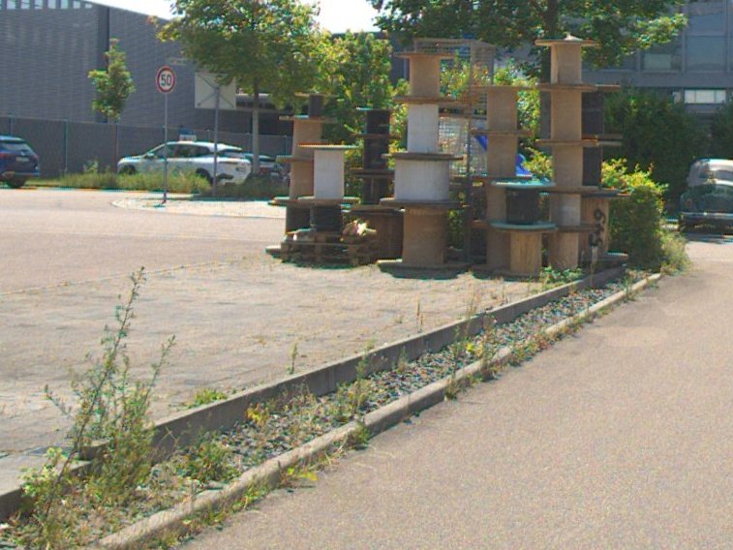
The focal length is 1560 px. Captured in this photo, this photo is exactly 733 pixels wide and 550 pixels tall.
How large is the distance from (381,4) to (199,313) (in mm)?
19561

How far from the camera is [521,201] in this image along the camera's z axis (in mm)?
18915

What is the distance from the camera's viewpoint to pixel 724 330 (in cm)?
1464

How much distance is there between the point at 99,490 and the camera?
649cm

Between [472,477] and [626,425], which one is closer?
[472,477]

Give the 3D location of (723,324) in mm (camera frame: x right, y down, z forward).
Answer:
(3480, 484, 15079)

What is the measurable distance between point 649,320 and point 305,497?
8674 millimetres

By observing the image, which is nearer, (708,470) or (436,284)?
(708,470)

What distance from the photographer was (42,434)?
26.4 feet

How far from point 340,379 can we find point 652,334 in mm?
5249

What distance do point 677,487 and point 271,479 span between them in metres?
1.92

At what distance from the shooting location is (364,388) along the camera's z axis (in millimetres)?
9505

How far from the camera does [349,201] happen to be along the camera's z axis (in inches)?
802

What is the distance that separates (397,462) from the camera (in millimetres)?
8427

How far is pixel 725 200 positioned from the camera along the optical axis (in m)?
30.8

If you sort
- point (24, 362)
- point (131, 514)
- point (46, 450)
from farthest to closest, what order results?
point (24, 362), point (46, 450), point (131, 514)

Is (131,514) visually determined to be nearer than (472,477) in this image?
Yes

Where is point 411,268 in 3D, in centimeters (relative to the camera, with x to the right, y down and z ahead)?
(56, -8, 1971)

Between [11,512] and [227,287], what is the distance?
1104 cm

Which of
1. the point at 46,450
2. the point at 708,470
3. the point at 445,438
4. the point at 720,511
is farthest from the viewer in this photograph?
the point at 445,438

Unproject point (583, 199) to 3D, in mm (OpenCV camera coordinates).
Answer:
(2806, -911, 20149)

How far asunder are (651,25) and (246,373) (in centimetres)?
2608

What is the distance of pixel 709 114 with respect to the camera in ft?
134
